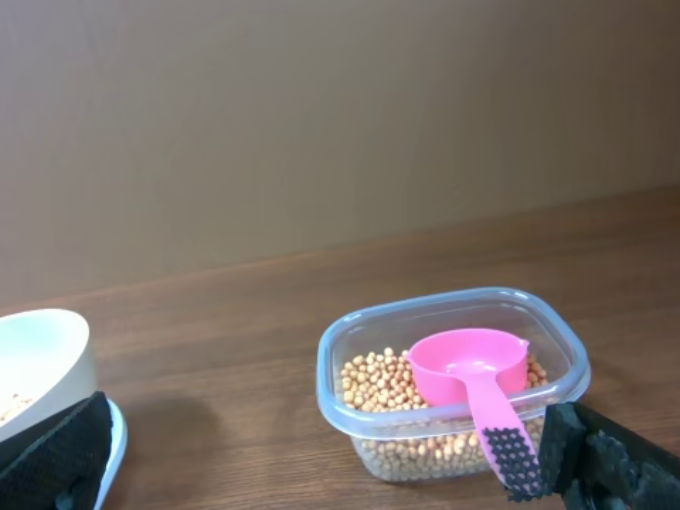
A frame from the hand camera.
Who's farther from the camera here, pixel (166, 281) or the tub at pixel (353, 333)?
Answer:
Pixel (166, 281)
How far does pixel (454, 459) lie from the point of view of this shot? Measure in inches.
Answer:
10.6 inches
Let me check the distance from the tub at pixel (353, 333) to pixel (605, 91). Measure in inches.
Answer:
18.7 inches
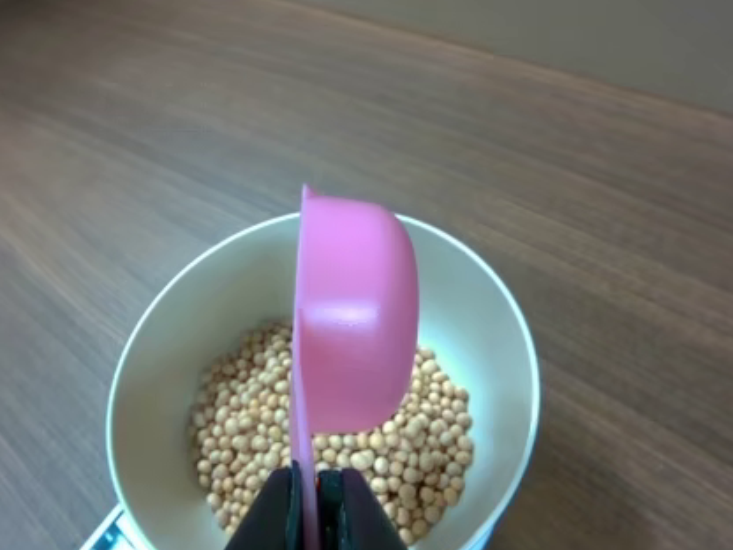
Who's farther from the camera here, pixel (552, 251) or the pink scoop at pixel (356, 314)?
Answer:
Pixel (552, 251)
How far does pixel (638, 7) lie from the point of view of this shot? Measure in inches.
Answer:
15.5 inches
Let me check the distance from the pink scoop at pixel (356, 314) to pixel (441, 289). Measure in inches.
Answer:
6.1 inches
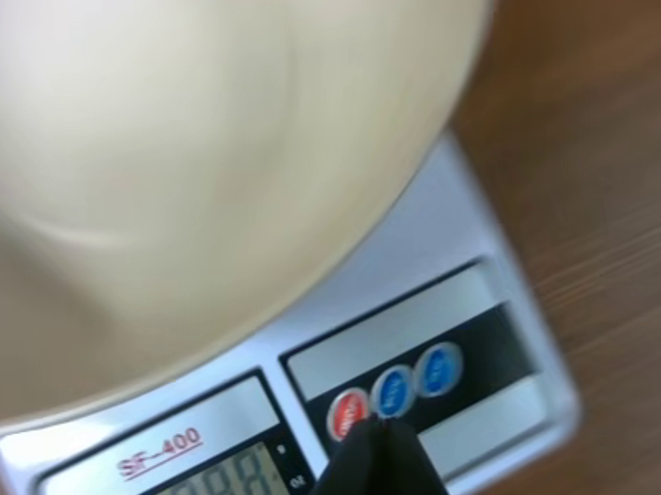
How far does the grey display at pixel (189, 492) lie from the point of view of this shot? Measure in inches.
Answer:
5.9 inches
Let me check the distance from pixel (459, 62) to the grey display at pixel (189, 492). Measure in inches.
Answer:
5.2 inches
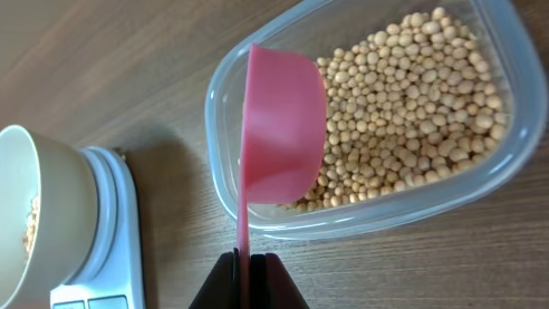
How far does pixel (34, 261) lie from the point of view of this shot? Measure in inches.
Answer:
10.6 inches
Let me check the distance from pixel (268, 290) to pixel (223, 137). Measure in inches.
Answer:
6.2 inches
